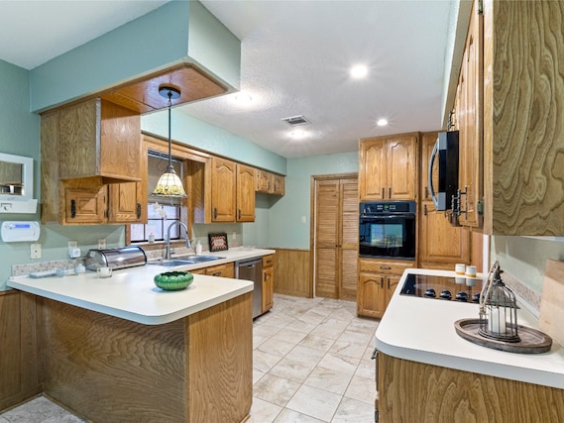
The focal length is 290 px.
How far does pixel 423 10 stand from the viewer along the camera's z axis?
1.58 meters

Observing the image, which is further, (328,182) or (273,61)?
(328,182)

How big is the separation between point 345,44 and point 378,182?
7.55 feet

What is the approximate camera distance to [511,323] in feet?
3.69

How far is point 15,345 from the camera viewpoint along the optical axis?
82.0 inches

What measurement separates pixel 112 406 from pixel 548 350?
220 cm

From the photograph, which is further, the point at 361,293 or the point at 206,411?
the point at 361,293

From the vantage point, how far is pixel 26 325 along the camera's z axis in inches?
84.2

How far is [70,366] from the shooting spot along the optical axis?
6.51 feet

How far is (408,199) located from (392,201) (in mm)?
199

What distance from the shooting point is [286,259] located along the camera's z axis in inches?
206

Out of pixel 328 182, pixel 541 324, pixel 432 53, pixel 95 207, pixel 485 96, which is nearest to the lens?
pixel 485 96

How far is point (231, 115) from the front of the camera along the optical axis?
3.14 metres

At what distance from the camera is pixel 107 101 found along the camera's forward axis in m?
2.04

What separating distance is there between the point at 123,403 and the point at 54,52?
236 centimetres

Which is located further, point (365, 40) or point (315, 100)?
point (315, 100)

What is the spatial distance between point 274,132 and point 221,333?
2694 millimetres

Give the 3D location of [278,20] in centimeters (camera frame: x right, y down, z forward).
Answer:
(-2, -108, 164)

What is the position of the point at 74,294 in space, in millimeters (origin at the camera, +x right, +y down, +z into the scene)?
(-1211, 486, 1666)

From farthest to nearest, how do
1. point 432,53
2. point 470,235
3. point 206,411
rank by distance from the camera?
1. point 470,235
2. point 432,53
3. point 206,411

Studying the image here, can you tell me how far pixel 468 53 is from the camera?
1.21 metres

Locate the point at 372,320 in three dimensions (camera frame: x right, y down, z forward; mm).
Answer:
(1195, 1447, 3904)

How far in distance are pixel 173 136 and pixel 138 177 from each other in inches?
34.4
